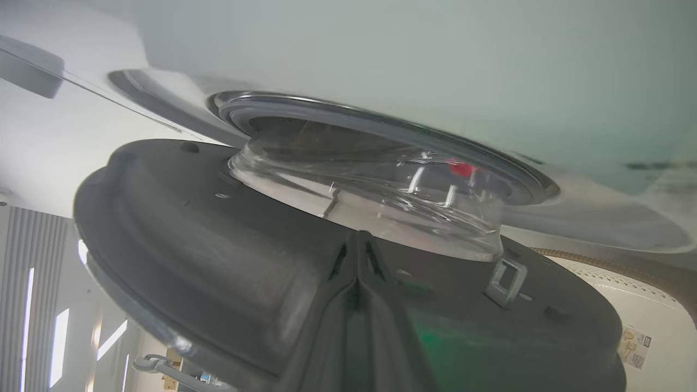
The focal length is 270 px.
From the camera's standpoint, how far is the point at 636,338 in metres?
0.385

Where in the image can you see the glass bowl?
(370, 196)
